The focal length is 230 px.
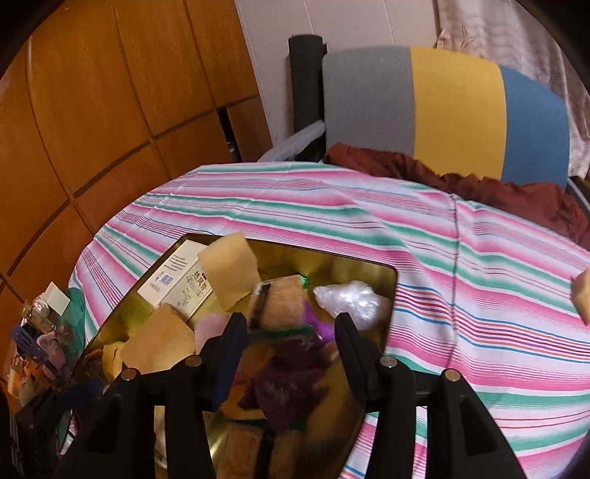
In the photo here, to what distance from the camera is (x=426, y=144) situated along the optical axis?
0.654m

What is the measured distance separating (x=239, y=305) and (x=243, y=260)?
0.180 ft

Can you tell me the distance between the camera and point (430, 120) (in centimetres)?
59.1

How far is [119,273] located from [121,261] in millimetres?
42

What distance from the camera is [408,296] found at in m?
0.203

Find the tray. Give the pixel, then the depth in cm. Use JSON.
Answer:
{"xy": [369, 269], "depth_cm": 18.9}

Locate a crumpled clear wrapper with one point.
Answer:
(352, 300)

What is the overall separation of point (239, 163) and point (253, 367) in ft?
1.822

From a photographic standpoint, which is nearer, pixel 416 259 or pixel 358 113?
pixel 416 259

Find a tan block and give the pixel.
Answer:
(583, 295)

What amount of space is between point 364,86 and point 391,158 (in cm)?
48.3

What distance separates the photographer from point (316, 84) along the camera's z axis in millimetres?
807

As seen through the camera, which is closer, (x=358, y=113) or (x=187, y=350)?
(x=187, y=350)

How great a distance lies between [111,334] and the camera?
0.666ft

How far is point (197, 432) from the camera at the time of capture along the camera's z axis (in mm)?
45

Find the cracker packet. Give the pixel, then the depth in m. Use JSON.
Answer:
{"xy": [284, 306], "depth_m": 0.181}

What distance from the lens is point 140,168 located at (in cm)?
68.3

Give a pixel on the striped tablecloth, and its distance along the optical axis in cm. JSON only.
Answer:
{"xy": [461, 295], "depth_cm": 18.8}

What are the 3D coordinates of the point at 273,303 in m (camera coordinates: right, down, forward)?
(-0.014, 0.038, 0.188)

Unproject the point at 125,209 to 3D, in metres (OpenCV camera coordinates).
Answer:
(-0.551, -0.161, 0.604)

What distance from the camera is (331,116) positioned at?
801 mm

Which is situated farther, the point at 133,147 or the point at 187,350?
the point at 133,147
